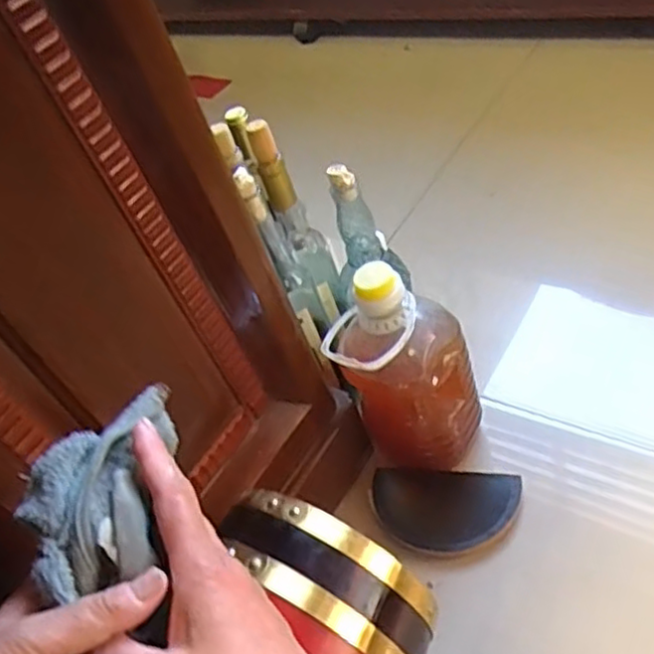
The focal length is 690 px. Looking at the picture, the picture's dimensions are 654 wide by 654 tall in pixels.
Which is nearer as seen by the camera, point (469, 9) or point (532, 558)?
point (532, 558)

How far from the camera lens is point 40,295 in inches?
18.06

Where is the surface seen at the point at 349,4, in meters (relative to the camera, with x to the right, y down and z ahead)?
(0.048, -0.695, 1.490)

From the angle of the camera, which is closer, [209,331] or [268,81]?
[209,331]

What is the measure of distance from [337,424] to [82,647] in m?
0.456

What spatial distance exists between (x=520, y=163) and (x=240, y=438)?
0.722 meters

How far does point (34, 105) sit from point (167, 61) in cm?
9.8

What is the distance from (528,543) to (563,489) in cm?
7.2

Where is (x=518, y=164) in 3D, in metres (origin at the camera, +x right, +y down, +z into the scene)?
(0.312, -0.265, 1.127)

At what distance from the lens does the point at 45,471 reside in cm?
34.7

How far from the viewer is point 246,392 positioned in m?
0.647

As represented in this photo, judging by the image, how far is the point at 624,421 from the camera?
872 mm

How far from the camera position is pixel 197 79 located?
1535 mm

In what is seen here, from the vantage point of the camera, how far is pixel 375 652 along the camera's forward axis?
0.483m

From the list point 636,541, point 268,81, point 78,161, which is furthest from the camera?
point 268,81

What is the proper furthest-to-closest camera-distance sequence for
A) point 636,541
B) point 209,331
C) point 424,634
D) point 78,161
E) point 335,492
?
point 335,492 > point 636,541 > point 209,331 > point 424,634 > point 78,161

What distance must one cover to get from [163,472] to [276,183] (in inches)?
16.26

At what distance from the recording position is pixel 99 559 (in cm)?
33.1

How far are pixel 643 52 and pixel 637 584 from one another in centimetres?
95.8

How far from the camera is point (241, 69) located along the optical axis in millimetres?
1585

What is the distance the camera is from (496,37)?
4.557 ft

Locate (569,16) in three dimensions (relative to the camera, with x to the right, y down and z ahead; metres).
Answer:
(0.440, -0.565, 1.257)

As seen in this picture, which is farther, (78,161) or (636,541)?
(636,541)
